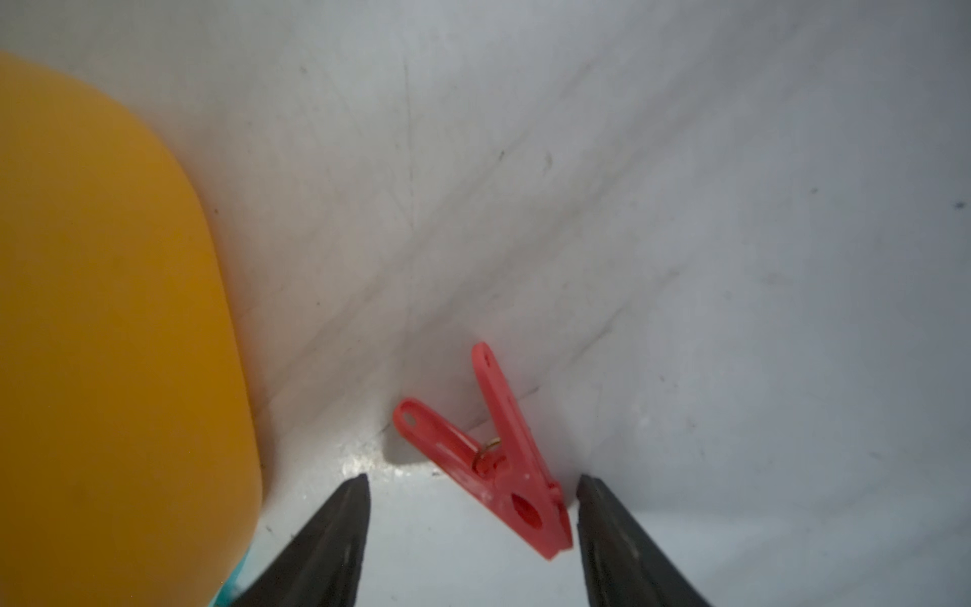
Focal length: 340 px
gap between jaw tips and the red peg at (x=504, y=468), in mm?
13 mm.
